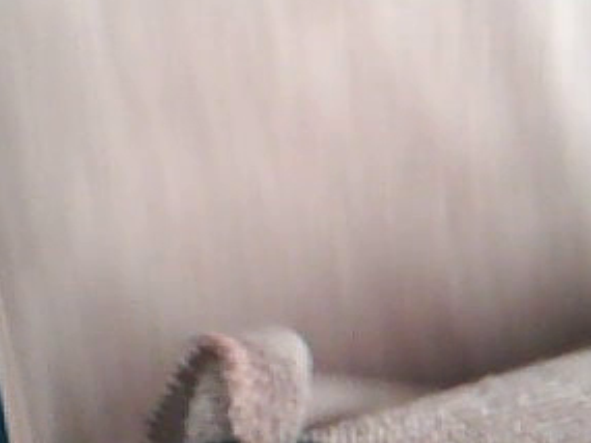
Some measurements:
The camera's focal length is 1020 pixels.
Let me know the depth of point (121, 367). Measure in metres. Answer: approx. 0.225 m
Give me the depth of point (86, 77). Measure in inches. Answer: approx. 9.4 in
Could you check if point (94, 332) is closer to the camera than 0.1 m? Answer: no
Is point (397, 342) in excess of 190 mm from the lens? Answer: yes
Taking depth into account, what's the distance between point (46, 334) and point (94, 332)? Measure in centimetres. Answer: approx. 1.0 cm
